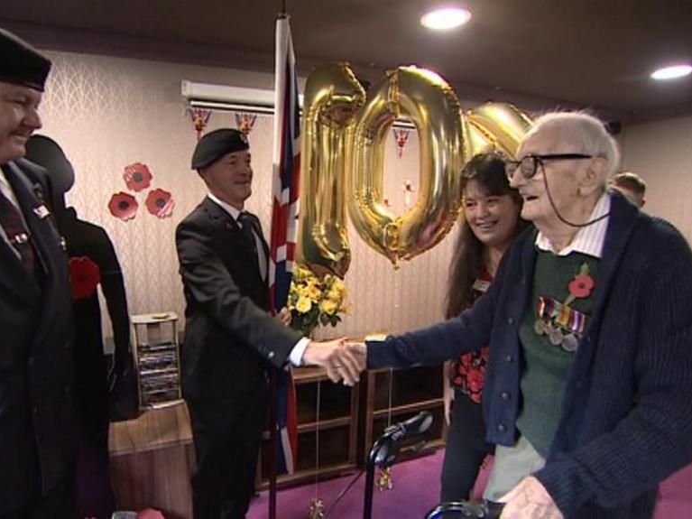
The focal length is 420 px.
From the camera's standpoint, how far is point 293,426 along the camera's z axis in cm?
153

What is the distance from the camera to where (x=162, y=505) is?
152cm

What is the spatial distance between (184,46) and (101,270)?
933 millimetres

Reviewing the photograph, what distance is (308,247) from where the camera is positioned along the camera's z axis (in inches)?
57.7

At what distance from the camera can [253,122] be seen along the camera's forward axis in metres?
1.91

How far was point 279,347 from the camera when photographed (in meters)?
1.16

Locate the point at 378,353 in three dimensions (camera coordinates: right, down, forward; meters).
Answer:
(0.09, 0.27, 1.21)

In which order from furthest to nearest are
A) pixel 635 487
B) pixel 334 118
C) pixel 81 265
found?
pixel 334 118, pixel 81 265, pixel 635 487

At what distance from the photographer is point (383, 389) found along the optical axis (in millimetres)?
2212

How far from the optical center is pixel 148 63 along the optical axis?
5.14 ft

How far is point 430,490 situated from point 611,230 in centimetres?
163

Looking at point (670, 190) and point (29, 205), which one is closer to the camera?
point (29, 205)

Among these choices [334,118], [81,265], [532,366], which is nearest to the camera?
[532,366]

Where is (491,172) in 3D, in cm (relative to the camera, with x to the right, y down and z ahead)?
(41, -25, 128)

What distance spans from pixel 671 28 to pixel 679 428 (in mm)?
1059

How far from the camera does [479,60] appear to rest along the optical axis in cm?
169

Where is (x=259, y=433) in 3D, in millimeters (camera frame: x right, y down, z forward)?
(-302, 598, 1417)

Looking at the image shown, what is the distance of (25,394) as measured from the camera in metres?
0.80

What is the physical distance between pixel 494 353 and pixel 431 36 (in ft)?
3.50

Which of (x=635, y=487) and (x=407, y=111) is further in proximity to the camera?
(x=407, y=111)

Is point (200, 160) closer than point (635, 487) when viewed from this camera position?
No

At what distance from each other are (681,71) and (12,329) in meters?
1.58

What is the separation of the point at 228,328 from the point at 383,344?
1.49 feet
